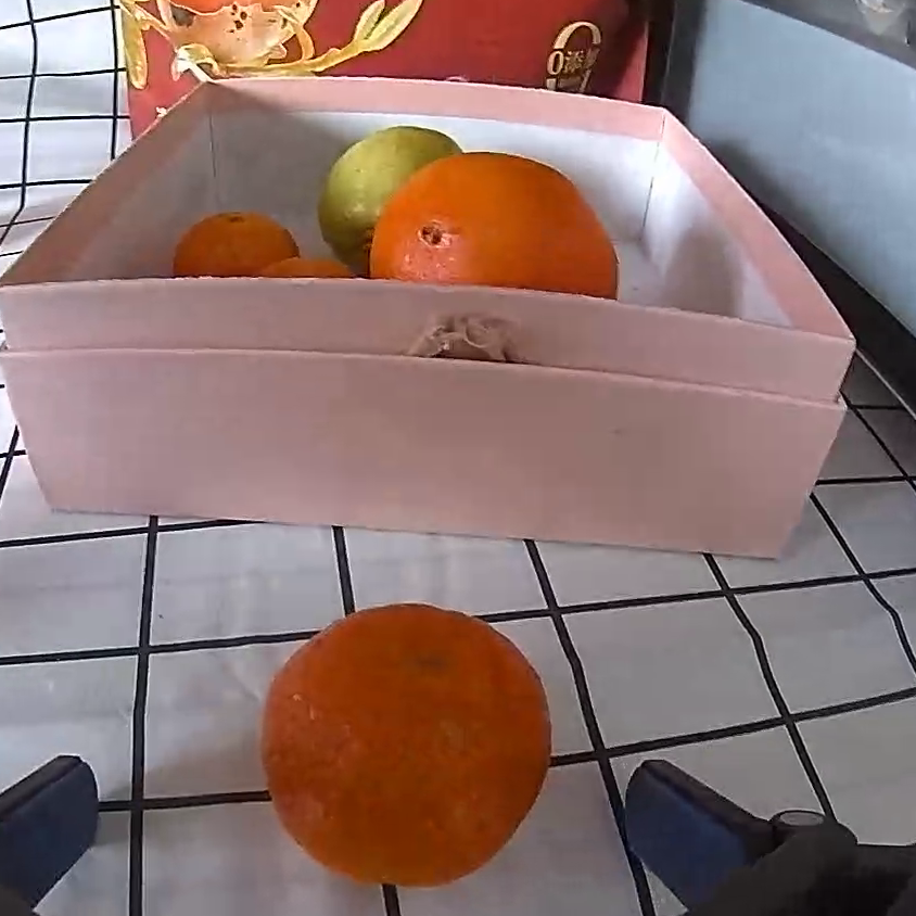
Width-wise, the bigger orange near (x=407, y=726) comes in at 4 cm.
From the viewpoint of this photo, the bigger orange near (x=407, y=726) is 11 cm away.
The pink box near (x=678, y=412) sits 17 cm from the camera.
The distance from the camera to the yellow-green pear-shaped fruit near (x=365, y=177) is 25 cm.
